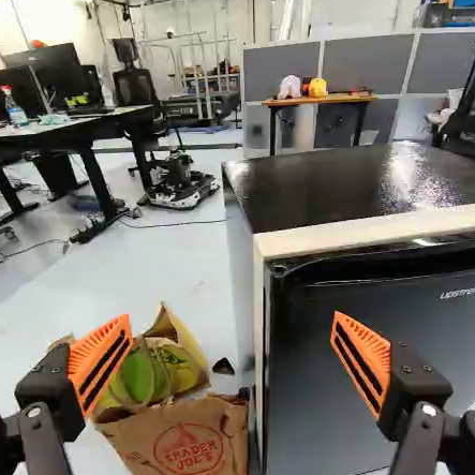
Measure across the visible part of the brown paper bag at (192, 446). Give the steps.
Real size ~ 32.1 cm
Edge pixels: (113, 446), (247, 446)
Size in pixels = 247 - 113 = 134 px
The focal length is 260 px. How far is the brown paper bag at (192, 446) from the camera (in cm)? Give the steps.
Depth = focal length * real size / size in pixels = 260 * 32.1 / 134 = 62.3 cm
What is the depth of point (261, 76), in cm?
255.3
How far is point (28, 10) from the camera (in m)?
4.621
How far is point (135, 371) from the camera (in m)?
0.849
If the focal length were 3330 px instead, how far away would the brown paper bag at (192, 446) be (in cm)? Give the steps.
Depth = focal length * real size / size in pixels = 3330 * 32.1 / 134 = 797.7 cm
